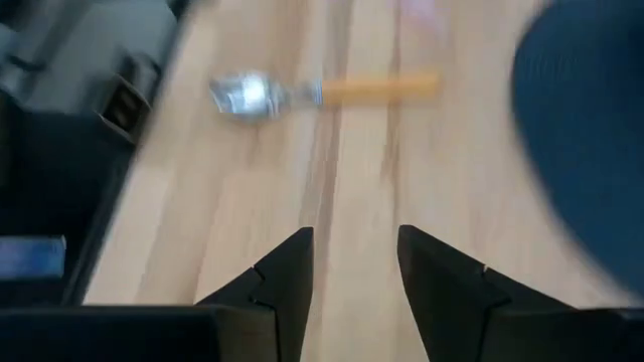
lateral correction for the orange handle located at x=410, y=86: Right
lateral correction for the spoon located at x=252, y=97: Left
the orange handle ahead of fingertips along the gripper's pointing direction: 7.1 inches
TCP approach distance the spoon: 7.2 inches
